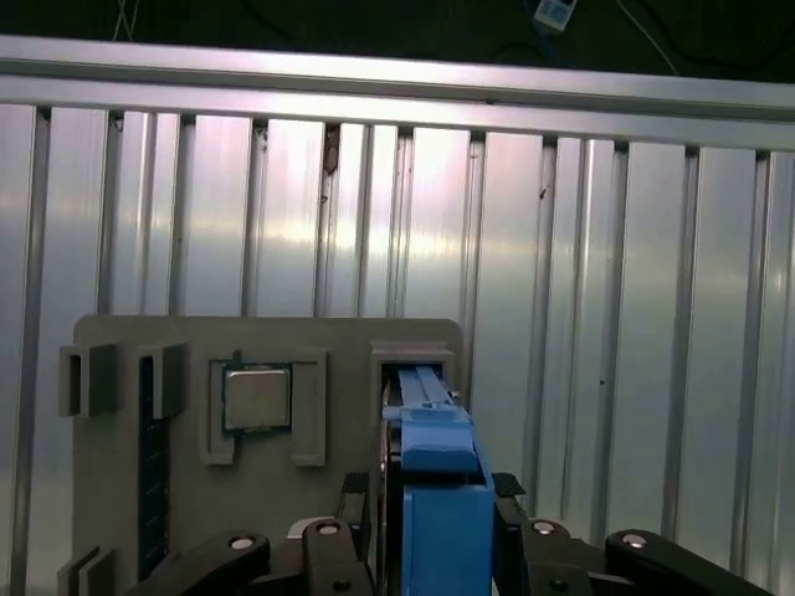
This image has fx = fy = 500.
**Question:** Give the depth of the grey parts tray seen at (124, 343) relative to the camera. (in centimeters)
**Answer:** Somewhere near 26.1 centimeters.

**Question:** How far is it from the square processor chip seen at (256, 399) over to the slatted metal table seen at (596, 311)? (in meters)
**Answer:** The distance is about 0.189 meters.

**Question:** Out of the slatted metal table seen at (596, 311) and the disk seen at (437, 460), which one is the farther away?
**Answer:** The slatted metal table is farther.

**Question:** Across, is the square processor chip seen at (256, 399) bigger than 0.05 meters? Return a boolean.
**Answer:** False

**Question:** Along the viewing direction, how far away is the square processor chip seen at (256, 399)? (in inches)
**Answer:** Close to 9.9 inches.

